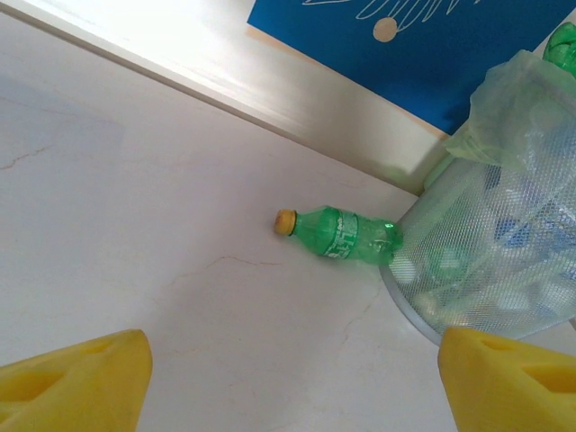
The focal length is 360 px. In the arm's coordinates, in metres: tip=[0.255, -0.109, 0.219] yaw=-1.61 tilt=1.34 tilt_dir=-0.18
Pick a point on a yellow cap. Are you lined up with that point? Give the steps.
Yellow cap: at (284, 222)
Going straight down, the gripper lands: below the image
Gap right in the image ≈ 0.088 m
Gap up in the image ≈ 0.263 m
Image right, in the arm's axes = (cos(yaw), sin(yaw)) = (cos(-1.61), sin(-1.61)) = (-0.039, -0.999)
Image up, in the arm's axes = (-sin(yaw), cos(yaw)) = (0.999, -0.039)
Move = gap right × image right + gap up × image up = 0.088 × (-0.039, -0.999) + 0.263 × (0.999, -0.039) = (0.259, -0.098) m
Goal = tip + move = (0.255, -0.109) + (0.259, -0.098) = (0.514, -0.207) m
Length of the move = √(0.259² + (-0.098)²) = 0.277 m
Lined up (within 0.02 m)? 0.277 ≥ 0.02, so no
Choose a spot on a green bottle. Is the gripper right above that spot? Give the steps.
Green bottle: at (333, 233)
Going straight down, the gripper lands: below the image
Gap right in the image ≈ 0.140 m
Gap up in the image ≈ 0.252 m
Image right, in the arm's axes = (cos(yaw), sin(yaw)) = (cos(-1.61), sin(-1.61)) = (-0.039, -0.999)
Image up, in the arm's axes = (-sin(yaw), cos(yaw)) = (0.999, -0.039)
Move = gap right × image right + gap up × image up = 0.140 × (-0.039, -0.999) + 0.252 × (0.999, -0.039) = (0.246, -0.150) m
Goal = tip + move = (0.255, -0.109) + (0.246, -0.150) = (0.501, -0.259) m
Length of the move = √(0.246² + (-0.150)²) = 0.288 m
Lined up (within 0.02 m)? 0.288 ≥ 0.02, so no
